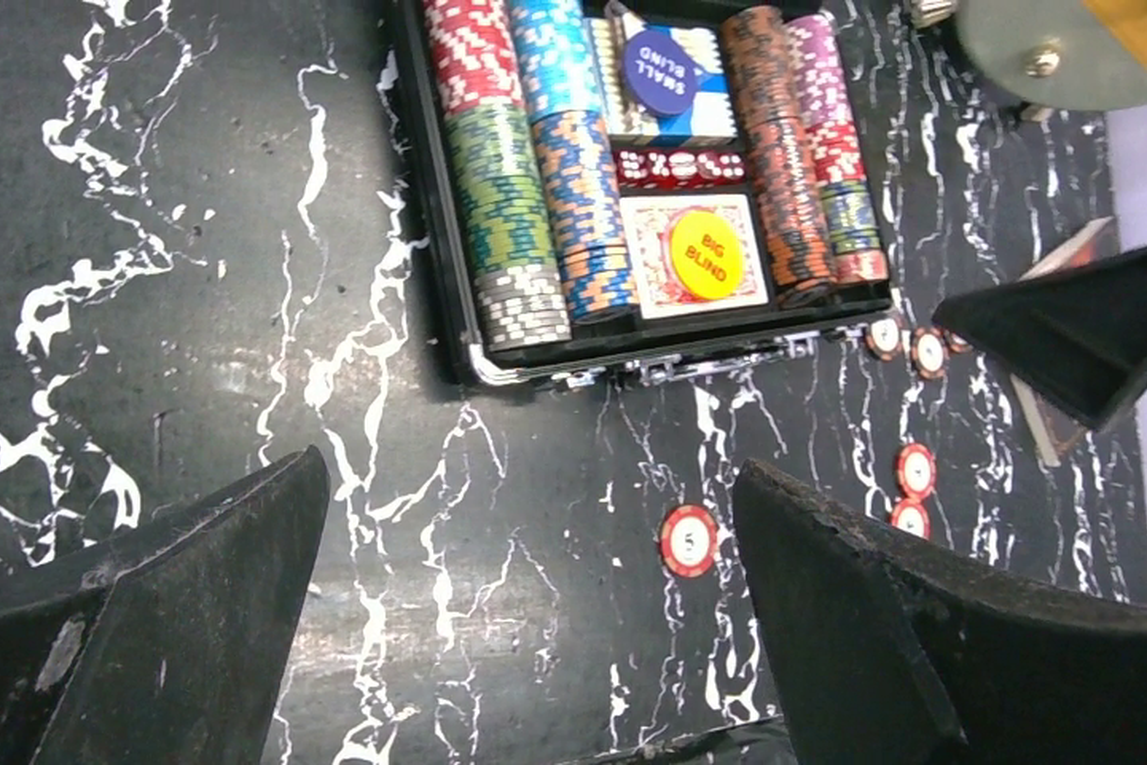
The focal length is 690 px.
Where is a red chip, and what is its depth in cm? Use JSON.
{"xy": [690, 526], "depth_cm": 38.9}
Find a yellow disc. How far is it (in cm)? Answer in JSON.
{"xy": [704, 247], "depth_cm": 36.9}
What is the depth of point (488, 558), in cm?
33.4
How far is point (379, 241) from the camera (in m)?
0.33
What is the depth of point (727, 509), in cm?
40.5
